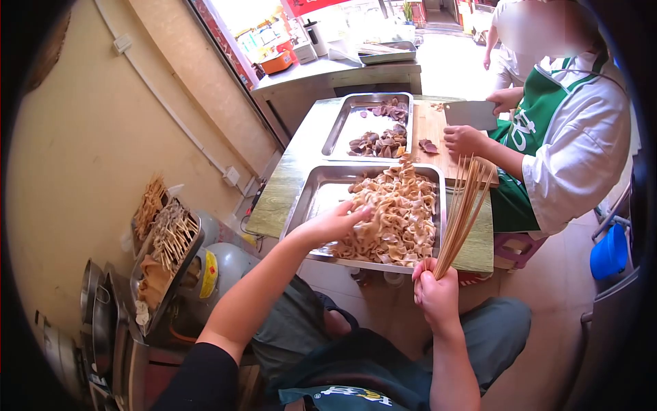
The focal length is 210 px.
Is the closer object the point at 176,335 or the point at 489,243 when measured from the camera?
the point at 489,243

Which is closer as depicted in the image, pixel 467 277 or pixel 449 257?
pixel 449 257

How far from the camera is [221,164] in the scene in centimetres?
109.3

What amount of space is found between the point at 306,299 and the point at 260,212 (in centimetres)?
28.8

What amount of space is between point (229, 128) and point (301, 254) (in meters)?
1.042

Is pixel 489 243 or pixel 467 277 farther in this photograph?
pixel 467 277

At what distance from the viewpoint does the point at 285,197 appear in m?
0.598

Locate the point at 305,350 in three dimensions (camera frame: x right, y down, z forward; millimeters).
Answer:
(-50, 364, 419)

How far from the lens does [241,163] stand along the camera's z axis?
3.977 feet

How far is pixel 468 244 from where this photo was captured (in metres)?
0.363

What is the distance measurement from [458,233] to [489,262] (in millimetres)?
180

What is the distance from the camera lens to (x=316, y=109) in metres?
0.799

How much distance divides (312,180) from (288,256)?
0.264 meters

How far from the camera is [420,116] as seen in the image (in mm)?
587

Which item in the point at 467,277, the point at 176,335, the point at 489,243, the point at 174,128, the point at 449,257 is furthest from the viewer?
the point at 174,128

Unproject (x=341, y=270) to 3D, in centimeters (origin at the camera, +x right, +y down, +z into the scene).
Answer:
(8.8, 38.2, 112.7)

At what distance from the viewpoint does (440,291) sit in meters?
0.261

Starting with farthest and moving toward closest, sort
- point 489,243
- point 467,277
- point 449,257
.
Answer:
point 467,277 > point 489,243 > point 449,257

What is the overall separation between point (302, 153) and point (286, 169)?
0.072 metres

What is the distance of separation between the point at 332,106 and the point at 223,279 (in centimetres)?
72.6

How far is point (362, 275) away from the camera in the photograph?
0.776 metres

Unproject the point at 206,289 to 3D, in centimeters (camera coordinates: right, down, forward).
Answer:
(-32.7, 23.9, 47.4)

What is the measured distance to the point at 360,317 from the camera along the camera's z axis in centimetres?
83.4
